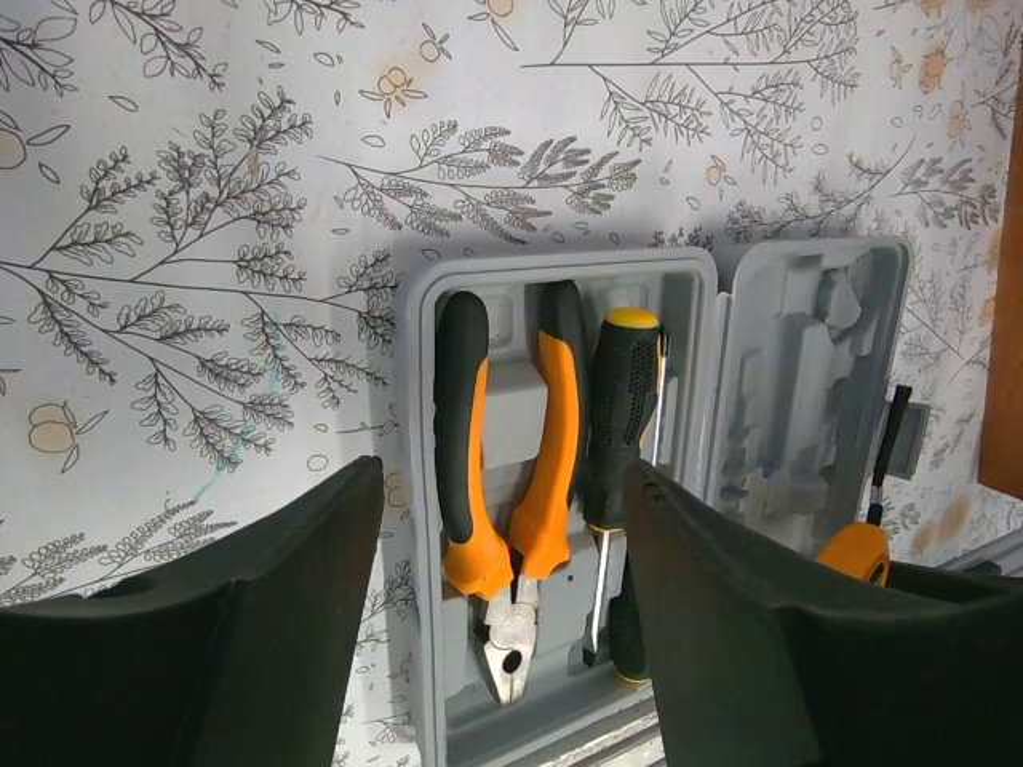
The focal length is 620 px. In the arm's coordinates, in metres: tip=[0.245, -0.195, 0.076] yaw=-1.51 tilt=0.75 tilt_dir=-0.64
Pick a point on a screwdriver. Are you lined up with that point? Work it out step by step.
Screwdriver: at (624, 379)
Where the gripper would land if lowered straight down: (427, 415)
Offset right in the picture ≈ 0.066 m
Offset up in the picture ≈ 0.003 m
Picture right, in the arm's axes = (cos(yaw), sin(yaw)) = (cos(-1.51), sin(-1.51)) = (0.061, -0.998)
Picture up, in the arm's axes = (-sin(yaw), cos(yaw)) = (0.998, 0.061)
Move = offset right × picture right + offset up × picture up = 0.066 × (0.061, -0.998) + 0.003 × (0.998, 0.061) = (0.007, -0.066) m
New position = tip + move = (0.245, -0.195) + (0.007, -0.066) = (0.252, -0.261) m
Length of the move = √(0.007² + (-0.066)²) = 0.066 m
Lined up (within 0.02 m)? 0.066 ≥ 0.02, so no
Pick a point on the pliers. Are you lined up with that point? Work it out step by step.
Pliers: at (477, 560)
Where the gripper would land if lowered straight down: (427, 415)
Offset right in the picture ≈ 0.015 m
Offset up in the picture ≈ -0.054 m
Picture right, in the arm's axes = (cos(yaw), sin(yaw)) = (cos(-1.51), sin(-1.51)) = (0.061, -0.998)
Picture up, in the arm's axes = (-sin(yaw), cos(yaw)) = (0.998, 0.061)
Move = offset right × picture right + offset up × picture up = 0.015 × (0.061, -0.998) + (-0.054) × (0.998, 0.061) = (-0.053, -0.018) m
New position = tip + move = (0.245, -0.195) + (-0.053, -0.018) = (0.192, -0.213) m
Length of the move = √((-0.053)² + (-0.018)²) = 0.056 m
Lined up (within 0.02 m)? 0.056 ≥ 0.02, so no
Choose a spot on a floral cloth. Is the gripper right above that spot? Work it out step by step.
Floral cloth: at (229, 171)
Where the gripper would land if lowered straight down: (427, 415)
Offset right in the picture ≈ -0.043 m
Offset up in the picture ≈ 0.069 m
Picture right, in the arm's axes = (cos(yaw), sin(yaw)) = (cos(-1.51), sin(-1.51)) = (0.061, -0.998)
Picture up, in the arm's axes = (-sin(yaw), cos(yaw)) = (0.998, 0.061)
Move = offset right × picture right + offset up × picture up = -0.043 × (0.061, -0.998) + 0.069 × (0.998, 0.061) = (0.066, 0.047) m
New position = tip + move = (0.245, -0.195) + (0.066, 0.047) = (0.311, -0.148) m
Length of the move = √(0.066² + 0.047²) = 0.081 m
Lined up (within 0.02 m)? 0.081 ≥ 0.02, so no
